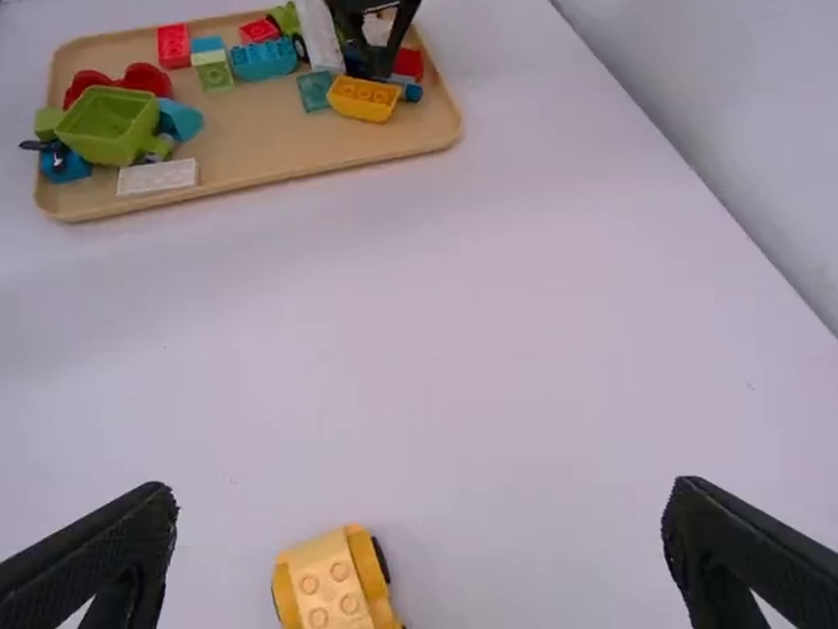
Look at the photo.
Question: For the dark wheel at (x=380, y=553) and the white block at (x=164, y=176) to be equally far from the camera by moving only the dark wheel, should the dark wheel go away from the camera or toward the camera?
(a) toward the camera
(b) away from the camera
Answer: b

Question: Would the white block at (x=164, y=176) need a longer hook than the dark wheel to pull it in to the camera?
(a) yes
(b) no
Answer: a

Question: If the white block at (x=164, y=176) were nudged slightly to the left from the camera's view, would the white block at (x=164, y=176) and the dark wheel end up closer together or further apart?
(a) further apart
(b) closer together
Answer: a

Question: If a detector's box slid from the white block at (x=164, y=176) onto the dark wheel by mistake, did it slide right or left?
(a) left
(b) right
Answer: b

